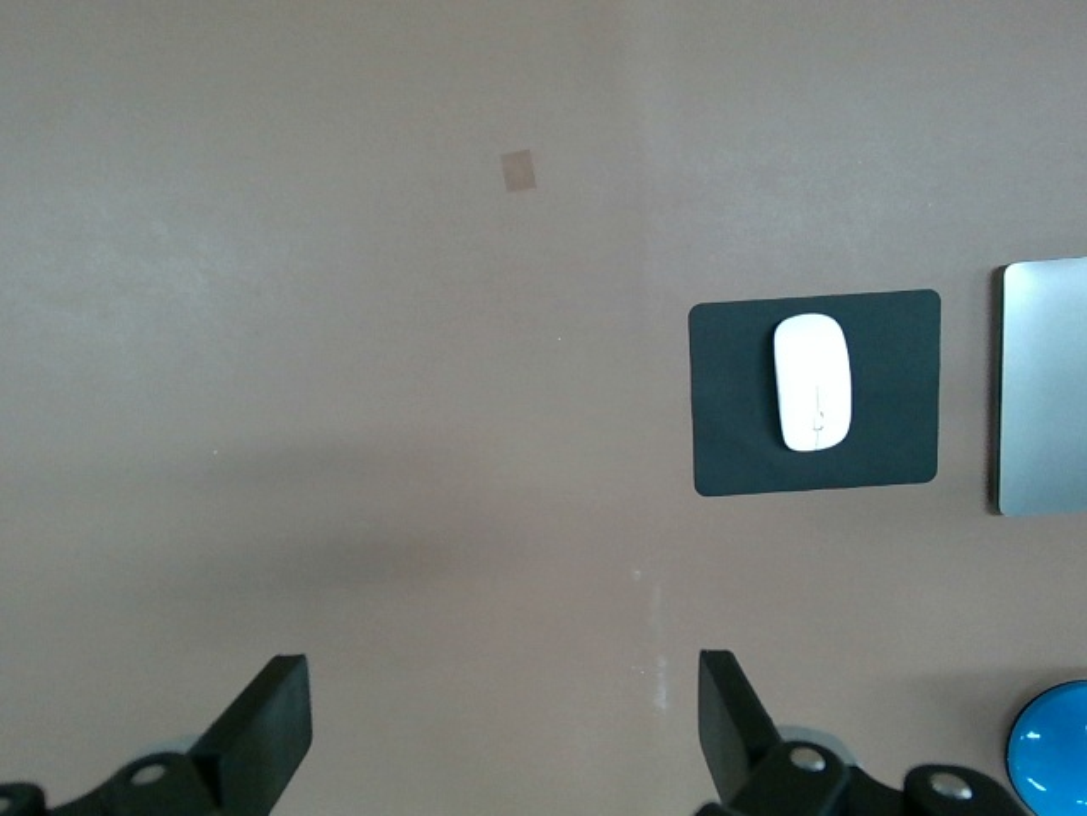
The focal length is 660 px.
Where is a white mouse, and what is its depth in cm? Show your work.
Pixel: (809, 340)
Edge pixels: (807, 313), (819, 448)
Size in pixels = √((819 − 807)² + (448 − 313)²) = 136 px
Actual size ≈ 11.2 cm
Distance = focal length × actual size / size in pixels = 660 × 11.2 / 136 = 54.4 cm
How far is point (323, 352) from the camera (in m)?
0.54
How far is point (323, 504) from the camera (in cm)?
56.4
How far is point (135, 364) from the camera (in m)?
0.55
